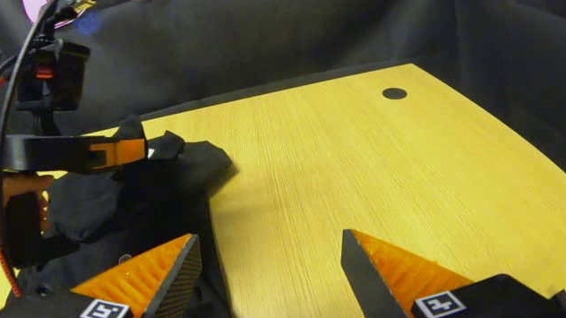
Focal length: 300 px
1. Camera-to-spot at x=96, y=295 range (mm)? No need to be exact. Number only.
81
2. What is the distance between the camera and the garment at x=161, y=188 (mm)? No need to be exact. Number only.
398
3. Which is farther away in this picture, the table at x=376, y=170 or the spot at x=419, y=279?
table at x=376, y=170
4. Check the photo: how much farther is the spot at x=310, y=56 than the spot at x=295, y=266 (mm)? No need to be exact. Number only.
476
